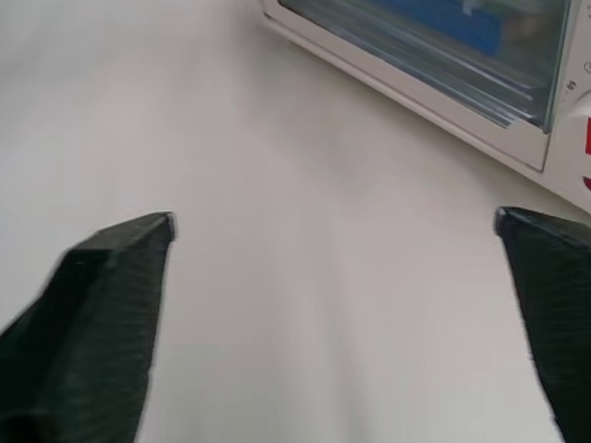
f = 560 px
Seen from the camera, of pixel [547, 267] and pixel [334, 181] the further one is pixel [334, 181].
In camera coordinates, pixel [495, 145] has a depth of 28.6cm.
Pixel [243, 359] lies at roughly 27.6cm from the camera.
The picture puts pixel [134, 252] at a depth of 8.2cm.
The picture puts pixel [468, 139] at a depth of 29.8cm.
Pixel [500, 216] lies at roughly 10.1cm from the camera.
The distance from pixel [134, 252] to pixel [495, 145] is 24.4cm.
